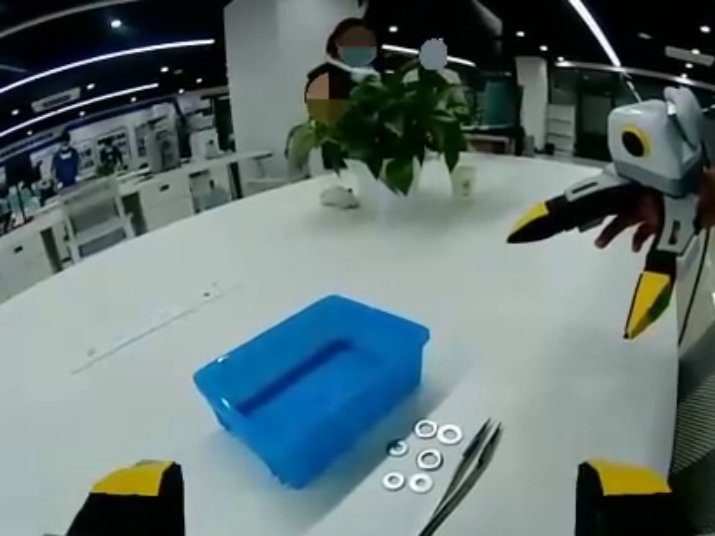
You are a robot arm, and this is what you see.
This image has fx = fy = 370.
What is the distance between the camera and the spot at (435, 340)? approx. 0.369 metres
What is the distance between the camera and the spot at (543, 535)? approx. 0.160 metres
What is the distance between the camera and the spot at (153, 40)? approx. 3.485 metres
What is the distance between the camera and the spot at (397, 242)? approx. 0.640 metres
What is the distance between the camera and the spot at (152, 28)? approx. 3.301 metres
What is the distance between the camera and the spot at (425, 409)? approx. 0.281 metres
